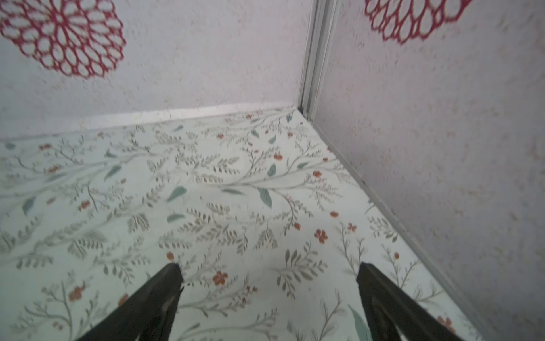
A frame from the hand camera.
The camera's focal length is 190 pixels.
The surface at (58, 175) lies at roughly 0.291m from the camera.
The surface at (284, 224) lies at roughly 0.253m from the camera.
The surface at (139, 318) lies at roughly 0.067m from the camera.
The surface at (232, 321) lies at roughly 0.179m from the camera.
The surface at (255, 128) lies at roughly 0.411m from the camera.
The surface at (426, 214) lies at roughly 0.277m from the camera.
